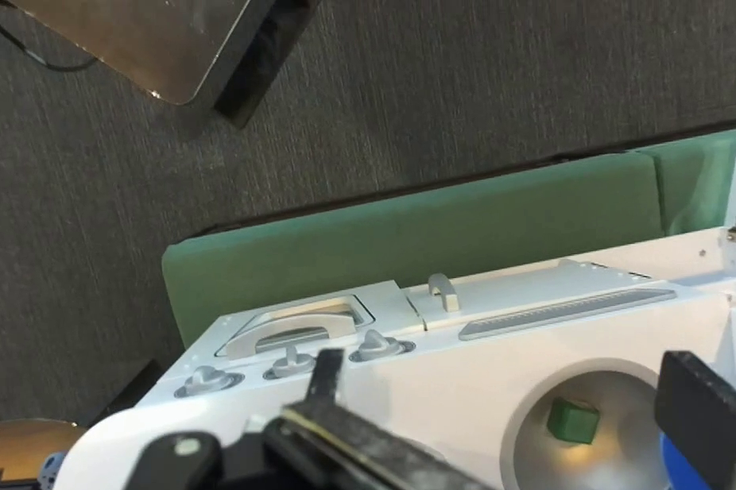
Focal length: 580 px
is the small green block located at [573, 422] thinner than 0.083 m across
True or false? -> True
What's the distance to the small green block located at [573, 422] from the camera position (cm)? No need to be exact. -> It's about 48 cm away.
